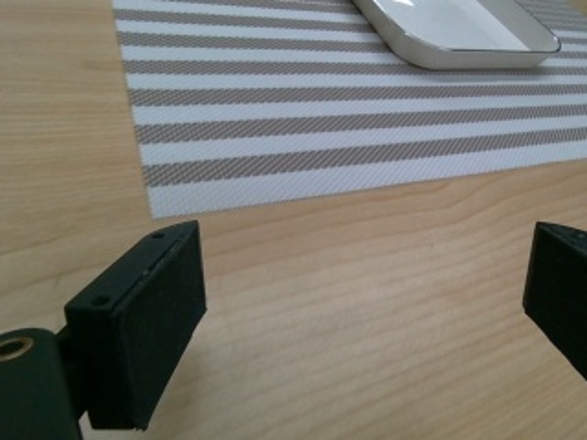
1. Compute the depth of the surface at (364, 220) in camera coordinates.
161 millimetres
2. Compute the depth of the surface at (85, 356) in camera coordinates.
65 millimetres
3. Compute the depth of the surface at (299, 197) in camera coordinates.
162 millimetres
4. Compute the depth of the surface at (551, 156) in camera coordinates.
220 millimetres
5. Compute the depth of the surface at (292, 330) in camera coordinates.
129 millimetres
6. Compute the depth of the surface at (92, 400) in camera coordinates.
67 millimetres
